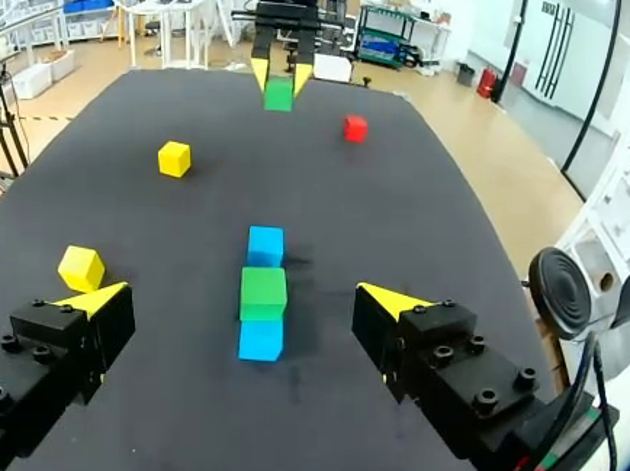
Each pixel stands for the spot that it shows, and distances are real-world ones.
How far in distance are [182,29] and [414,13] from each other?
3.311 meters

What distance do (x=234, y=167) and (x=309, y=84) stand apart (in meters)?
0.346

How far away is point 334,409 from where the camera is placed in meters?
0.211

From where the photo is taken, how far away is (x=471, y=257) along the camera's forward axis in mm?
350

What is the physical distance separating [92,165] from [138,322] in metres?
0.244

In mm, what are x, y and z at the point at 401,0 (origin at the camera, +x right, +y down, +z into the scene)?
(1433, -3192, 3307)

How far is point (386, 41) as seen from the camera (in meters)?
3.380

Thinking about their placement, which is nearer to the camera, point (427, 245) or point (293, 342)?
point (293, 342)

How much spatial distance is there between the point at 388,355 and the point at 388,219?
11.58 inches

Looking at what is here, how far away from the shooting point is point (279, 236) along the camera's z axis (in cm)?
27.6

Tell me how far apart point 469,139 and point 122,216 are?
2.826 meters

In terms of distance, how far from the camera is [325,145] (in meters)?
0.453

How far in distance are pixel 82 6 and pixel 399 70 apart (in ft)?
14.745

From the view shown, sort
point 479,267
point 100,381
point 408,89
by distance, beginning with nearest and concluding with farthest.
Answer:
1. point 100,381
2. point 479,267
3. point 408,89

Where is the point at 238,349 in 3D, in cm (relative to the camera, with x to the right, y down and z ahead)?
(-5.6, 9.3, 22.8)

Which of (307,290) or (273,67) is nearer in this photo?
(307,290)

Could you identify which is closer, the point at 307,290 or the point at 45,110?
the point at 307,290

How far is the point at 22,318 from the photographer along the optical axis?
4.8 cm

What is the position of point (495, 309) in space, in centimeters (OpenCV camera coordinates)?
(20.9, 9.2, 30.1)

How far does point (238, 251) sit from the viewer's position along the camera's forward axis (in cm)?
29.2

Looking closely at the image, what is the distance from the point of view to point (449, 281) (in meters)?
0.319

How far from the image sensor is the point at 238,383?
0.687ft

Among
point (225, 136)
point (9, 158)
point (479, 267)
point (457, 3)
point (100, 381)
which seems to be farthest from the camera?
point (457, 3)
